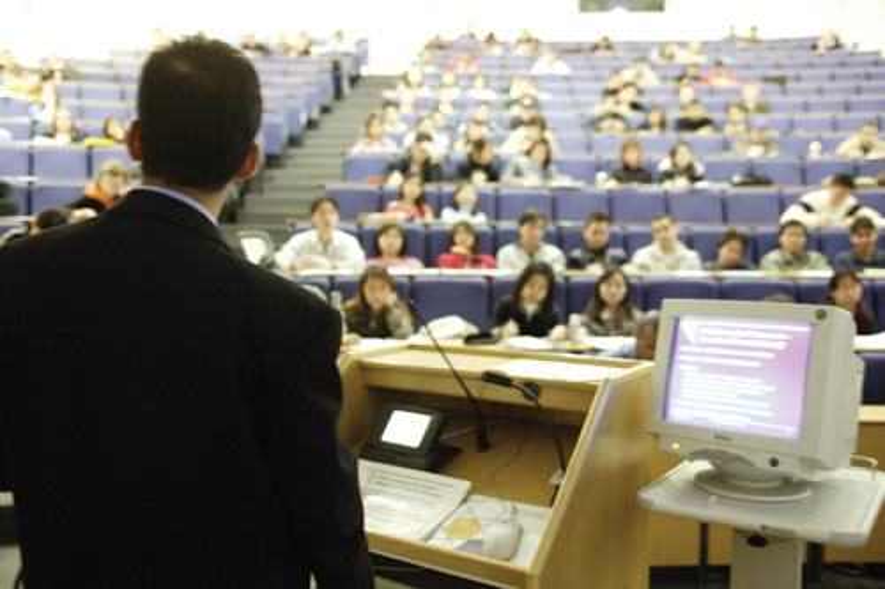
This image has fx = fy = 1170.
the computer monitor at column 756, row 393 observed depth: 2.61 m.
range to the white paper on lectern at column 556, row 370: 2.72 m.
distant one of the gooseneck microphone at column 457, row 377, the point at column 66, row 283: The gooseneck microphone at column 457, row 377.
nearer item, the point at column 181, row 395 vs the monitor stand at column 751, row 487: The point at column 181, row 395.
sensor-to-point at column 834, row 404 distance: 2.52 m.
